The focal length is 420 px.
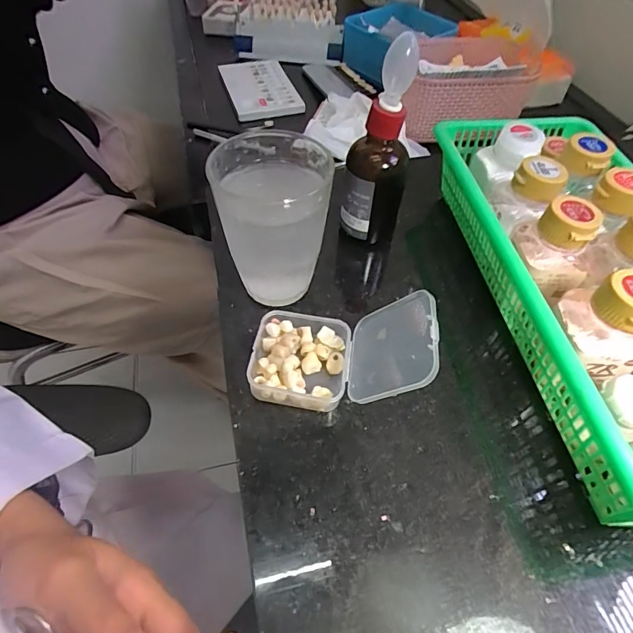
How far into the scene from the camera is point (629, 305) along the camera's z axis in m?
0.198

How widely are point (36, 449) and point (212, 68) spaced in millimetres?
578

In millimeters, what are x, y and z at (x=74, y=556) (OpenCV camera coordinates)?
(-115, 114, 199)

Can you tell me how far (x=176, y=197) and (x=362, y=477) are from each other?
672 mm

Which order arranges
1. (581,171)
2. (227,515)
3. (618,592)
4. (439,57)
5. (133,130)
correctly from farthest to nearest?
(133,130), (439,57), (227,515), (581,171), (618,592)

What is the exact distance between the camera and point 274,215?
8.19 inches

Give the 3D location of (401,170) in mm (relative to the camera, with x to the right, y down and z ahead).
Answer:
(58, -99, 284)

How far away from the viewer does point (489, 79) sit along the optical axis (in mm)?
460

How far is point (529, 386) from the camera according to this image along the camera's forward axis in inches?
9.81

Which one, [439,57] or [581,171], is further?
[439,57]

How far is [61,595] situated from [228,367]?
0.428ft

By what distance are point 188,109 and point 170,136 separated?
0.074m

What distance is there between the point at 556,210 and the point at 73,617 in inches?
12.25

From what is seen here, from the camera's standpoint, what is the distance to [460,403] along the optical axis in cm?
24.5

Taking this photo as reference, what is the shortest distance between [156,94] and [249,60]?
1.591 feet

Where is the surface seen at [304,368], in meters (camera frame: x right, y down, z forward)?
(-0.007, 0.031, 0.250)

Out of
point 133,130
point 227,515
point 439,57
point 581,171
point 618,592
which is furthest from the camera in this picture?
point 133,130

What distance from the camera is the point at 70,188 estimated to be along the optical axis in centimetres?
58.5

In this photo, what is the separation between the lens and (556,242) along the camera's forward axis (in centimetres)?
24.2

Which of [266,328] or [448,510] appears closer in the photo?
[448,510]

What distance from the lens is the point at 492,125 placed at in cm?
32.7

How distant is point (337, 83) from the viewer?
0.658 metres

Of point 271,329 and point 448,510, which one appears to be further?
point 271,329
